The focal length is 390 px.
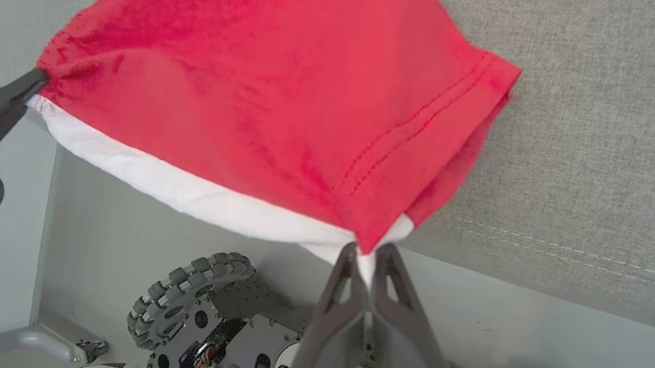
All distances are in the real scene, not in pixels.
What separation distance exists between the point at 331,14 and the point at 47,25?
0.299 m

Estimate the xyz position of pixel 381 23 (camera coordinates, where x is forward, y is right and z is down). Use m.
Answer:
(0.197, 0.026, -0.078)

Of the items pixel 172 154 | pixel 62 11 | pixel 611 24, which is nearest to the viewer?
pixel 611 24

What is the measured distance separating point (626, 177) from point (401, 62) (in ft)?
0.389

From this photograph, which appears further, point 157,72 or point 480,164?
point 157,72

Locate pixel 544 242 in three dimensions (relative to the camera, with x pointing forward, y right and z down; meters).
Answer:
(0.194, 0.112, 0.030)

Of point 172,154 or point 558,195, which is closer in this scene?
point 558,195

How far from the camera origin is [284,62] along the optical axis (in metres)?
0.222

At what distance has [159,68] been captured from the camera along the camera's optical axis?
246mm

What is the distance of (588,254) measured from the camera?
0.609ft

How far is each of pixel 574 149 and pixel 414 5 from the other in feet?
0.346

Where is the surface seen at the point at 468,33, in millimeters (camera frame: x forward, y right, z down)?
(206, 73, -78)

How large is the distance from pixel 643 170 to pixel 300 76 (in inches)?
6.82

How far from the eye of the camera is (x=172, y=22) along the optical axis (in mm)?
249

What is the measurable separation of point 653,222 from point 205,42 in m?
0.257

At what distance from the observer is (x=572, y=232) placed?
188mm

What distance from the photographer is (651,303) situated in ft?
0.576

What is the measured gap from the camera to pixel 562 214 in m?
0.189

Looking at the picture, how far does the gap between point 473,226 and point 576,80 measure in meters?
0.087

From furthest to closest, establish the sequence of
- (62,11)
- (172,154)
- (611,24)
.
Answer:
(62,11), (172,154), (611,24)

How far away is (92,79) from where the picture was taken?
0.262 meters

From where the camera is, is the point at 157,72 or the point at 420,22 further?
the point at 157,72

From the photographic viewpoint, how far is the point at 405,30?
194mm
